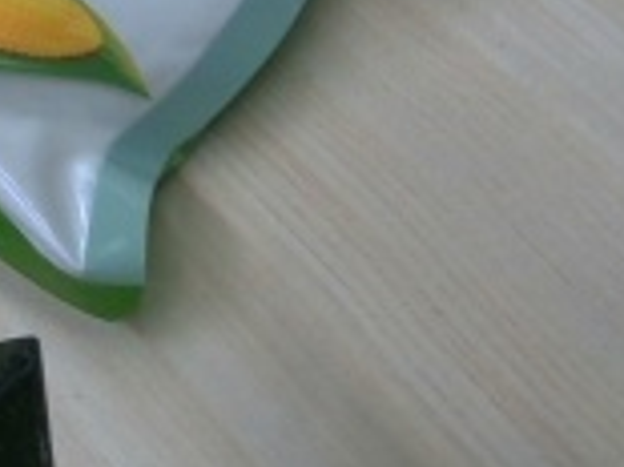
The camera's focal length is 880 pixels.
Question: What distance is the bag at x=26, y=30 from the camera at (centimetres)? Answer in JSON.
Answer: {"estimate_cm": 15}

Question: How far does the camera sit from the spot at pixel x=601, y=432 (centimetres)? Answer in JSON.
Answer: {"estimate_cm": 14}

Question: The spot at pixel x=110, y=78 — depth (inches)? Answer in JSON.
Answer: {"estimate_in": 6}

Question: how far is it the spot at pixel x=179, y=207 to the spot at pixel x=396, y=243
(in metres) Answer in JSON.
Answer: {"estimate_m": 0.04}

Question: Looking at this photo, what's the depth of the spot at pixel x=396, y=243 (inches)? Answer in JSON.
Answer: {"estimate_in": 6}

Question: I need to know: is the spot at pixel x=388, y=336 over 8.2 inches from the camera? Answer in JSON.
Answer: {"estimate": false}

